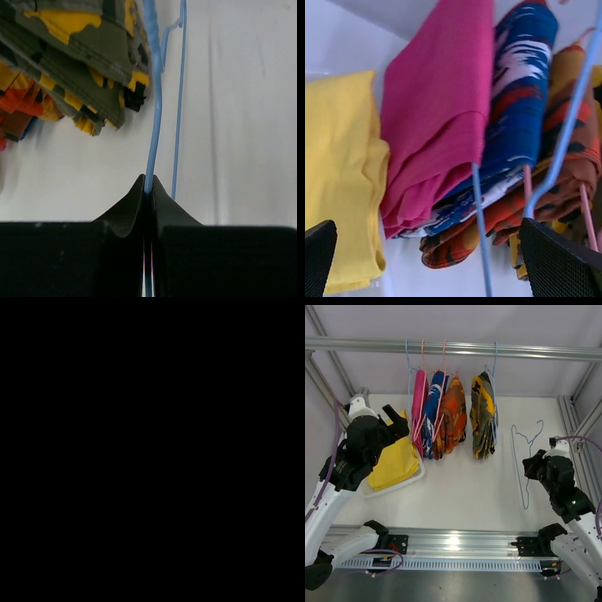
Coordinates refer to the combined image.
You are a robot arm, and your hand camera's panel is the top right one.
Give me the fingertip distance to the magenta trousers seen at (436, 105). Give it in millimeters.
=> around 190 millimeters
